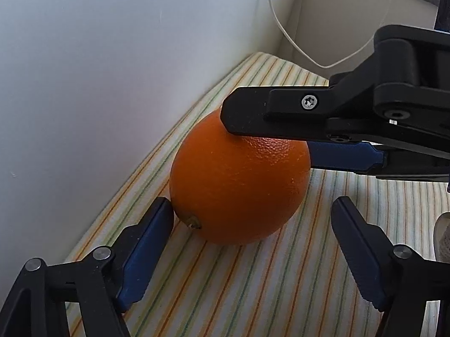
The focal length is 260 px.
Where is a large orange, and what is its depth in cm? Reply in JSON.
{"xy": [233, 189], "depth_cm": 9.5}
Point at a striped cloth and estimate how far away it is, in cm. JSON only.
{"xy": [271, 319], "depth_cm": 9.8}
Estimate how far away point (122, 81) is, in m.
0.102
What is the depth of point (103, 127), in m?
0.102
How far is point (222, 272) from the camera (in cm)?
11.0
